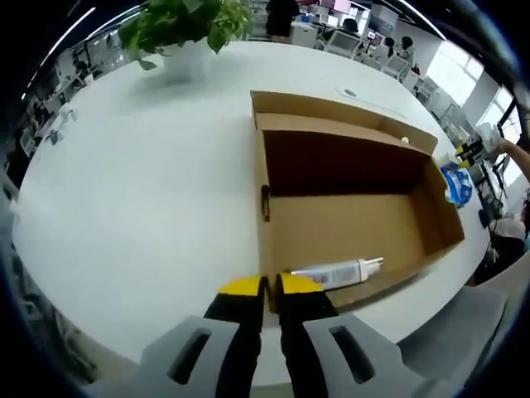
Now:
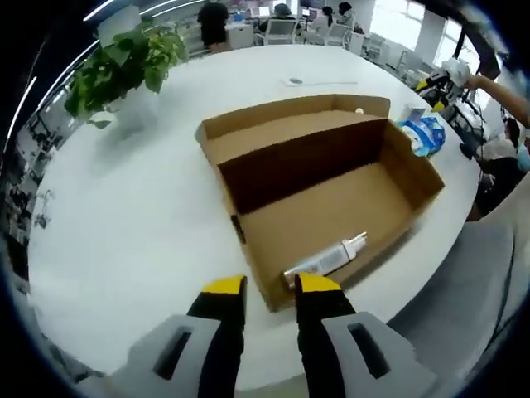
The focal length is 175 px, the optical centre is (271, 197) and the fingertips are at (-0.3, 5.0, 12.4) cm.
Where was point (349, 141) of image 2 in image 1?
[390, 163]
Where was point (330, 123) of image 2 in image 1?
[376, 138]
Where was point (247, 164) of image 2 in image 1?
[289, 143]
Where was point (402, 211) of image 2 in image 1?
[417, 252]
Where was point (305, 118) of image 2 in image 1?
[353, 127]
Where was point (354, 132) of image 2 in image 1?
[397, 155]
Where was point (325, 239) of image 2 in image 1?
[344, 252]
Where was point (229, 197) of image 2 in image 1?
[266, 167]
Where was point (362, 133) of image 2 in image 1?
[404, 160]
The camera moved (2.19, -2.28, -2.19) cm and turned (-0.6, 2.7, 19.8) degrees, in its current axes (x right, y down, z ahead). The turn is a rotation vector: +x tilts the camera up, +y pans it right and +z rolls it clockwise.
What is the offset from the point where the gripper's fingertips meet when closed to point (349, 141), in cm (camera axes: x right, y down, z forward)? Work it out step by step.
Match in image 1: (390, 163)
Lens distortion: too large to triangulate
Estimated depth ≈ 24.1 cm
Right of the camera ≈ 11.9 cm
Down from the camera ≈ -8.6 cm
Offset = (right, down, depth) - fingertips = (11.9, -8.6, 24.1) - (-0.3, 5.0, 12.4) = (12.2, -13.6, 11.7) cm
Between the fingers? no
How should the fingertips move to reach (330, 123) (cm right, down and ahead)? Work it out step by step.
Match in image 1: (376, 138)
Lens distortion: too large to triangulate
Estimated depth ≈ 23.0 cm
Right of the camera ≈ 8.5 cm
Down from the camera ≈ -10.7 cm
Offset = (right, down, depth) - fingertips = (8.5, -10.7, 23.0) - (-0.3, 5.0, 12.4) = (8.8, -15.7, 10.6) cm
Between the fingers? no
